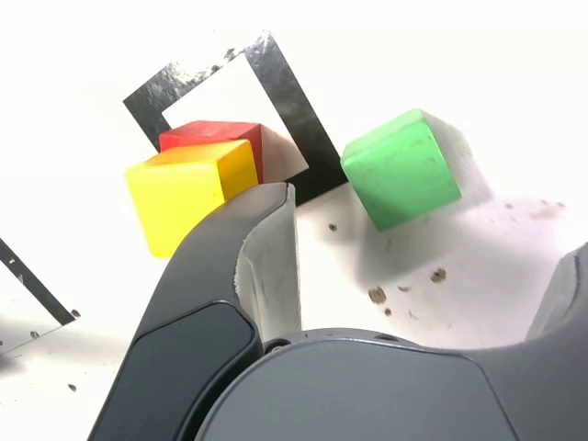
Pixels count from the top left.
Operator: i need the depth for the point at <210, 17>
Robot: 7.2 in
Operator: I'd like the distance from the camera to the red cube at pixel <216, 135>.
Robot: 6.7 in
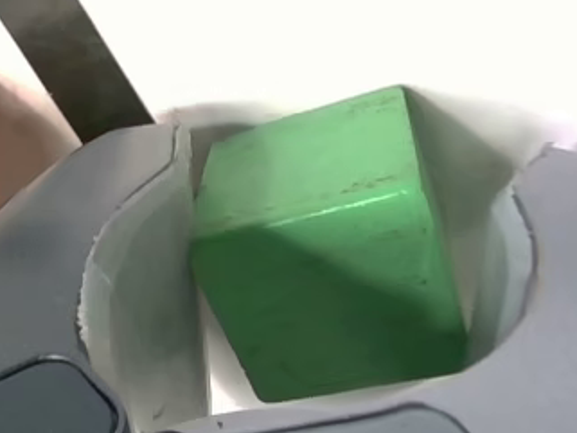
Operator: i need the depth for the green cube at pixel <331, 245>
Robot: 4.4 in
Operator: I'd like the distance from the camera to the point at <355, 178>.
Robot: 4.5 in
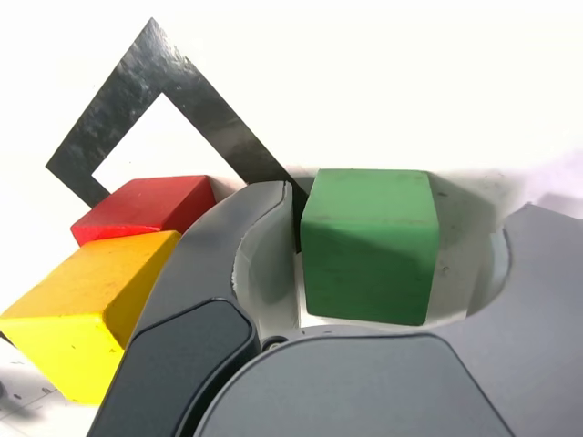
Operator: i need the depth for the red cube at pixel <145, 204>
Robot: 5.3 in
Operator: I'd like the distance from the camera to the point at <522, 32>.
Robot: 4.0 in
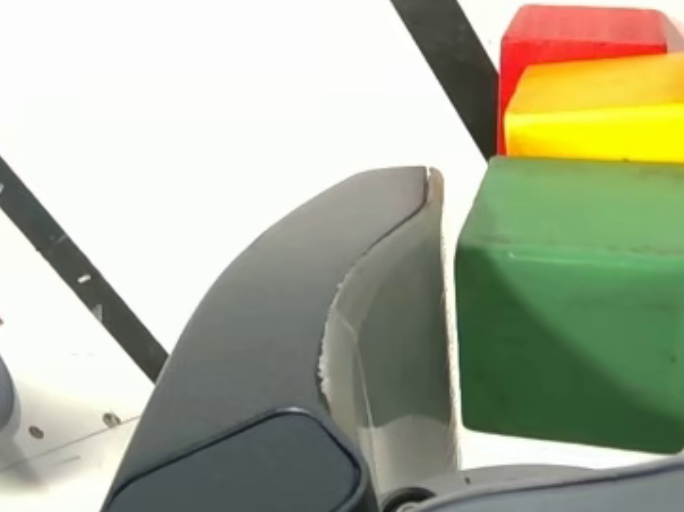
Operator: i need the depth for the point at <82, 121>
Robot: 11.1 in
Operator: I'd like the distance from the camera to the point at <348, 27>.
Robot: 9.0 in
